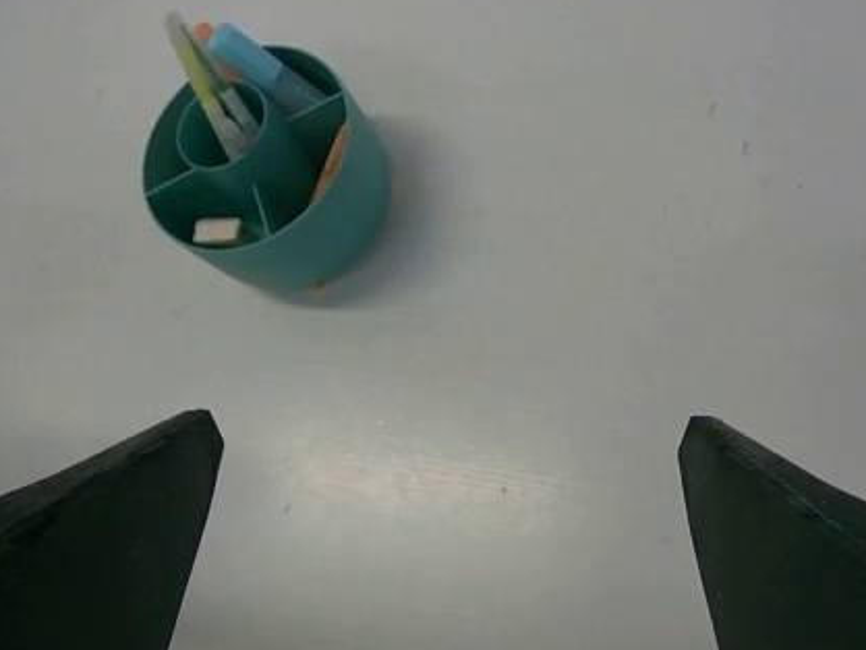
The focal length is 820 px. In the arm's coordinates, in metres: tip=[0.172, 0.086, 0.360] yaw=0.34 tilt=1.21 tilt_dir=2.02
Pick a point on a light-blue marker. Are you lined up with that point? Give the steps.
Light-blue marker: pixel (231, 46)
Spot straight below the gripper: (645, 550)
Error right in the picture ≈ -0.220 m
Error up in the picture ≈ 0.296 m
Picture right, in the arm's axes = (cos(yaw), sin(yaw)) = (cos(0.34), sin(0.34)) = (0.943, 0.333)
Picture up, in the arm's axes = (-sin(yaw), cos(yaw)) = (-0.333, 0.943)
Move = error right * picture right + error up * picture up = -0.220 * (0.943, 0.333) + 0.296 * (-0.333, 0.943) = (-0.306, 0.206) m
Goal = tip + move = (0.172, 0.086) + (-0.306, 0.206) = (-0.134, 0.292) m
Distance to move = sqrt((-0.306)^2 + 0.206^2) = 0.369 m
Lined up (within 0.02 m)? 0.369 >= 0.02, so no
